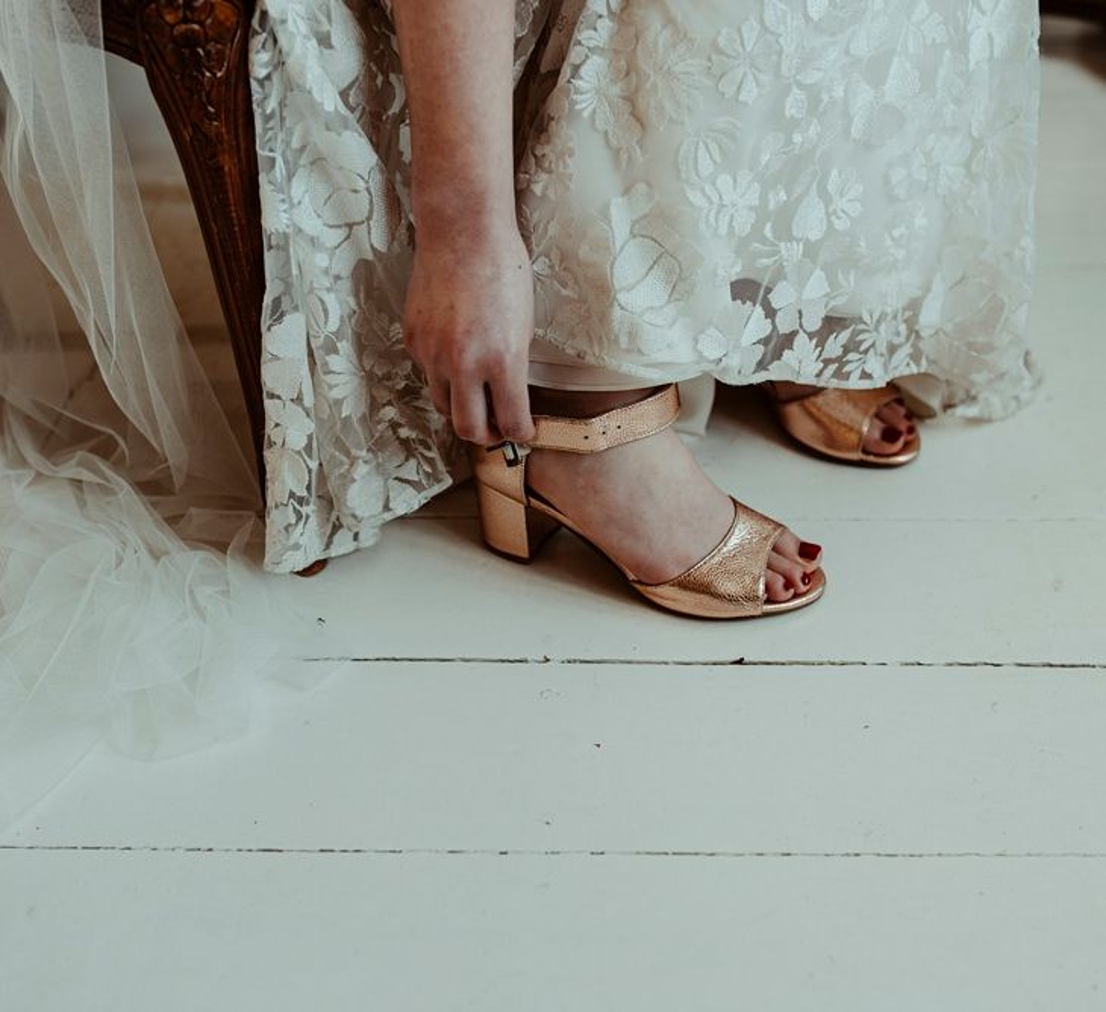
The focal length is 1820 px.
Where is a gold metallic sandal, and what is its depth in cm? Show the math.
Position in the image: (606, 431)
Edge pixels: (473, 446), (815, 600)
Apparent size = √((815 - 473)² + (600 - 446)²) = 375 px
Actual size ≈ 24.0 cm
Distance from the camera = focal length · actual size / apparent size = 1820 · 24.0 / 375 = 116.5 cm
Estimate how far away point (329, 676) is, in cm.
112.6
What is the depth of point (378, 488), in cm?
119.6
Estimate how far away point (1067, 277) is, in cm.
154.0
